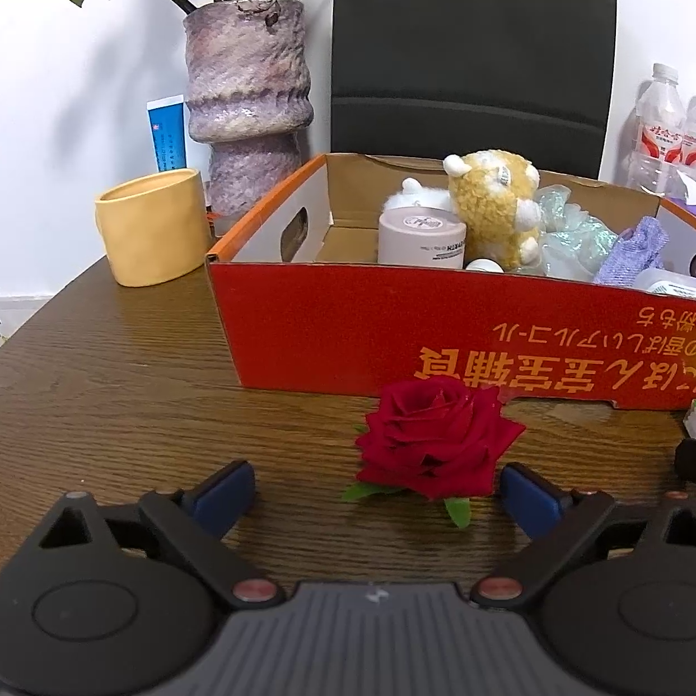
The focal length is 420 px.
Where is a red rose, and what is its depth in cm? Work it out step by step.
Position in the image: (437, 438)
Opposite edges: (366, 418), (502, 453)
Apparent span = √((502 − 366)² + (453 − 418)²) = 140 px
Real span ≈ 5.1 cm
Depth = focal length × real span / apparent span = 420 × 5.1 / 140 = 15.3 cm
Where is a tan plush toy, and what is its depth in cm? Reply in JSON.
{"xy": [493, 187], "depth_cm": 21.6}
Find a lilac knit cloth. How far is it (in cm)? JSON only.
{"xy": [636, 253], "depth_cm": 25.9}
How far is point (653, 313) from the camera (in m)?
0.149
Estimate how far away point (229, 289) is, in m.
0.162
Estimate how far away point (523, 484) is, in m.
0.126
